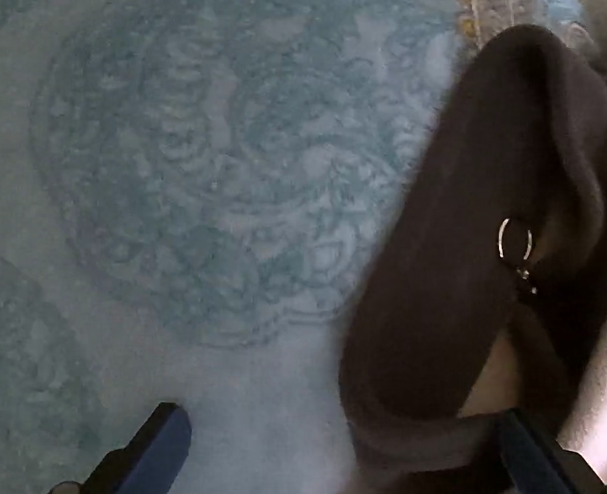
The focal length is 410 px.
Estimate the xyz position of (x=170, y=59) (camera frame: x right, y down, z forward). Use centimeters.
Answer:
(-3.8, -5.3, 10.3)

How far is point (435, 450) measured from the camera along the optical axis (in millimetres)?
102

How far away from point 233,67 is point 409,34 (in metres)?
0.064

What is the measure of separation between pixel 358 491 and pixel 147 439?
0.273 ft

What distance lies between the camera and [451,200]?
0.404 feet

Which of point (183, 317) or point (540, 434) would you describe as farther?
point (183, 317)

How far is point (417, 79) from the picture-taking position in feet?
0.427

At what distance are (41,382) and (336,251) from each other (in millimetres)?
98

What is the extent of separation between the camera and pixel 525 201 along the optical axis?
0.128m

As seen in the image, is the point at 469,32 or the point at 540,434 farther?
the point at 469,32

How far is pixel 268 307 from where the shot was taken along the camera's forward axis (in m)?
0.119

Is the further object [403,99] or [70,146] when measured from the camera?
[403,99]

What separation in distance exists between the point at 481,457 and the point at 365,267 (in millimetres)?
70

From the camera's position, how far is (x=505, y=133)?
0.124 m

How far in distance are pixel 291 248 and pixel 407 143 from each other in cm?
5.2

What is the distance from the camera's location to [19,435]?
0.092 metres

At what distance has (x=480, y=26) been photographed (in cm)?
13.8

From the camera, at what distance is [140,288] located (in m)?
0.106

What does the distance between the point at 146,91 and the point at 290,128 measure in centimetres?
4.3

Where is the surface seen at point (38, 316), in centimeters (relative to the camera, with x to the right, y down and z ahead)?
(-7.3, 1.7, 9.5)

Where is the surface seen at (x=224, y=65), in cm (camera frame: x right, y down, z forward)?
(-2.3, -5.2, 10.8)
